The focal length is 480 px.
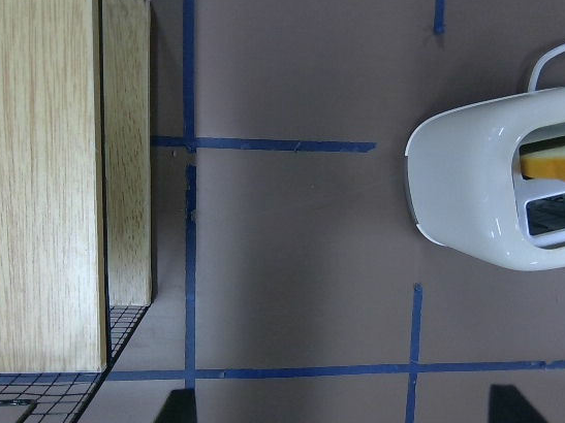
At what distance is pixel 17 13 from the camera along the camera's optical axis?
0.28 metres

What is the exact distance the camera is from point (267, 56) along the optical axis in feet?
1.52

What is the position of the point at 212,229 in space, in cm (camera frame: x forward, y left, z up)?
(47.7, 6.9, -1.8)

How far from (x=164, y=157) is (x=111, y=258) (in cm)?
10.8

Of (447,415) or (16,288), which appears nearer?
(16,288)

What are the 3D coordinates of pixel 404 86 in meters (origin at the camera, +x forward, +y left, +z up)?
(0.476, -0.121, 0.125)

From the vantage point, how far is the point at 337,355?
1.650ft

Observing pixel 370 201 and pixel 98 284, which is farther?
pixel 370 201

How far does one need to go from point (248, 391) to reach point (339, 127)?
289 millimetres

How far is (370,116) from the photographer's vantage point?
477 mm

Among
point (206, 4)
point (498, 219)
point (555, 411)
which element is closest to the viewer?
point (498, 219)

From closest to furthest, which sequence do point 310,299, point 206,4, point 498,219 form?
1. point 498,219
2. point 206,4
3. point 310,299

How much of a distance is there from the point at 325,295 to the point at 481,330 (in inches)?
7.08

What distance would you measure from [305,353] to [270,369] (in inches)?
1.60

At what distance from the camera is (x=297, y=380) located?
502 mm

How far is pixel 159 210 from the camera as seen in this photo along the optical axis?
0.47 meters

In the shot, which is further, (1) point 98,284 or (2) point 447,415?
(2) point 447,415

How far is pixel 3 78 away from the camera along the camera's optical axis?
28.0 centimetres

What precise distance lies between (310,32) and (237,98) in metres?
0.09

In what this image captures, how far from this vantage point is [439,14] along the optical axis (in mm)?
471

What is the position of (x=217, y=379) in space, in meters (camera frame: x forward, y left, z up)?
(0.495, 0.067, -0.174)

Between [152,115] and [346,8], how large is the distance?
0.692ft

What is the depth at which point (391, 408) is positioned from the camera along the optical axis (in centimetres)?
51.5
